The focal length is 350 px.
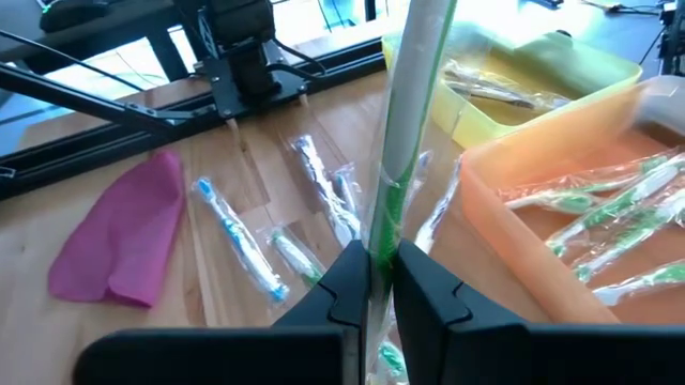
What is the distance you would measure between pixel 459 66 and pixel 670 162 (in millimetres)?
275

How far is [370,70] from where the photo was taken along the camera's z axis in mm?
535

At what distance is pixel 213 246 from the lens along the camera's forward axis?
0.345 meters

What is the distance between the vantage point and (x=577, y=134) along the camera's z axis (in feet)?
1.144

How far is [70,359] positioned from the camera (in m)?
0.282

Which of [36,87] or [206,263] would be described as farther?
[36,87]

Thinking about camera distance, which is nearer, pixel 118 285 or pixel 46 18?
pixel 118 285

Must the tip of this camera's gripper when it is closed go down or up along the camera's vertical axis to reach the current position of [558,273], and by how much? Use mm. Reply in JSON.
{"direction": "down", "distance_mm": 35}

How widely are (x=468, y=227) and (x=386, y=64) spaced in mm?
284

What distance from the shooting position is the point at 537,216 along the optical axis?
12.58 inches

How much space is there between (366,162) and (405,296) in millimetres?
331

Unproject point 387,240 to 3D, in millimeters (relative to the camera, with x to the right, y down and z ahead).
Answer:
(10, 13, 92)

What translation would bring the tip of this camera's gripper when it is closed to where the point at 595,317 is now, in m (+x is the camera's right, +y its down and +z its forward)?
(0.141, 0.059, 0.102)

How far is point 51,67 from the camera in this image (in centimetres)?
61.0

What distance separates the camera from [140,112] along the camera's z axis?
43.7 centimetres

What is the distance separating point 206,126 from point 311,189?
20.6cm

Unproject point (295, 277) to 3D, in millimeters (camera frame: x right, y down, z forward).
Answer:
(-48, 77, 310)

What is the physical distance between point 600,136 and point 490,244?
18.6 cm

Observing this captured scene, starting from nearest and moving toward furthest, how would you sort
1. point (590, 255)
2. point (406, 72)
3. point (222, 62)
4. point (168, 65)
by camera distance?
1. point (406, 72)
2. point (590, 255)
3. point (222, 62)
4. point (168, 65)

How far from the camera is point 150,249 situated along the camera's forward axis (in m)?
0.333

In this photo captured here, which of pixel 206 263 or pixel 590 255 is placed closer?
pixel 590 255

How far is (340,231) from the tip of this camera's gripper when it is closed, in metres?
0.220

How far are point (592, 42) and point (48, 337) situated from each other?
2747 mm

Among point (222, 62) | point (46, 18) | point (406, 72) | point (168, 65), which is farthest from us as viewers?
point (168, 65)

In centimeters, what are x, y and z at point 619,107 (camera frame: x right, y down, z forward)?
(27.5, -8.6, 35.0)

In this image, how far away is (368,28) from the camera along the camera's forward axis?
2.058ft

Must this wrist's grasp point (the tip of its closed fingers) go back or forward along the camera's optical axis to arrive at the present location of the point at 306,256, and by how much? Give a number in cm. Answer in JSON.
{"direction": "forward", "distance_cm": 21.0}
